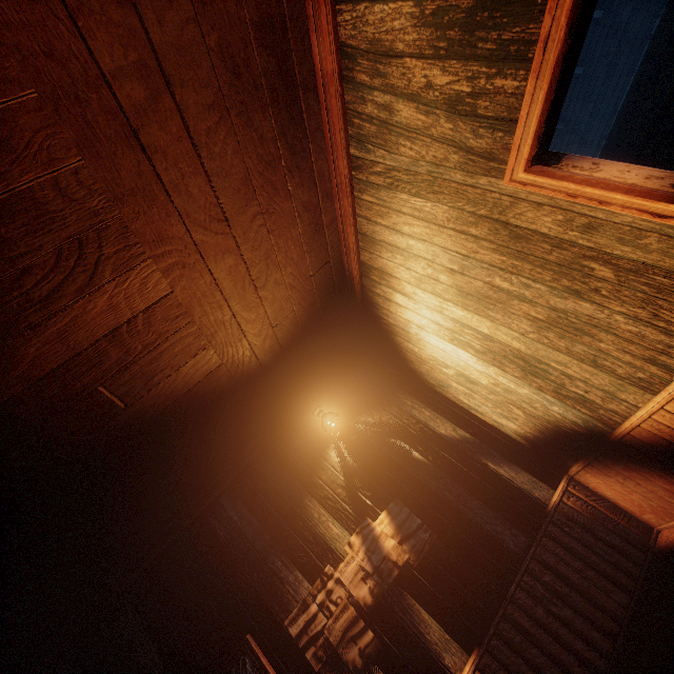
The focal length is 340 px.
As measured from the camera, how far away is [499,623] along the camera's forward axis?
307cm

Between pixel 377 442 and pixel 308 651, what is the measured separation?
2.12 metres

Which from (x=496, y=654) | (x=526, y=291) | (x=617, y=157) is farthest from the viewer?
(x=617, y=157)

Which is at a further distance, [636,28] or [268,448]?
[636,28]

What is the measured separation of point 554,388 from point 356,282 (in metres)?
2.35

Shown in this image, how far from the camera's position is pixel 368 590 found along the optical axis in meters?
3.37

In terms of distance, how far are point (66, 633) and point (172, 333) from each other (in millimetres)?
3418

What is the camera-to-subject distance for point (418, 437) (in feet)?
14.1

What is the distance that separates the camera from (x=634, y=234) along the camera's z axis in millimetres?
1964

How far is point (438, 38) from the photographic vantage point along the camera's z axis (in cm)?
201

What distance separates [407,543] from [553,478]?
1.81 m

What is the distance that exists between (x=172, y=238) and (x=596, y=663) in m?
4.85

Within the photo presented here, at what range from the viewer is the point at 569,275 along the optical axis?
2379mm

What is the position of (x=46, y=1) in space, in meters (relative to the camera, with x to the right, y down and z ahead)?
(-1.31, -1.51, 1.52)

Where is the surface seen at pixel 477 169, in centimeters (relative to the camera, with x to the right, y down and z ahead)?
(98, -117, 235)

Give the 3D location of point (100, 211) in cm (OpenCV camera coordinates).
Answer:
(-143, -76, 203)

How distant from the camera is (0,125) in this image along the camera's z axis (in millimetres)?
1588

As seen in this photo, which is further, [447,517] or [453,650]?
[447,517]

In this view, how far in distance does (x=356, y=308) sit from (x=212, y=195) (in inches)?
99.4

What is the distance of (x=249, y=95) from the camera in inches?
92.6

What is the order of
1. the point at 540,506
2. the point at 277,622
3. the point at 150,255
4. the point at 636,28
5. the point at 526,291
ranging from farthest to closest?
the point at 636,28 > the point at 540,506 > the point at 277,622 > the point at 526,291 > the point at 150,255

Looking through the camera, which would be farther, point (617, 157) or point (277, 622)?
point (617, 157)

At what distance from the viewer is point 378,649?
3.09 m
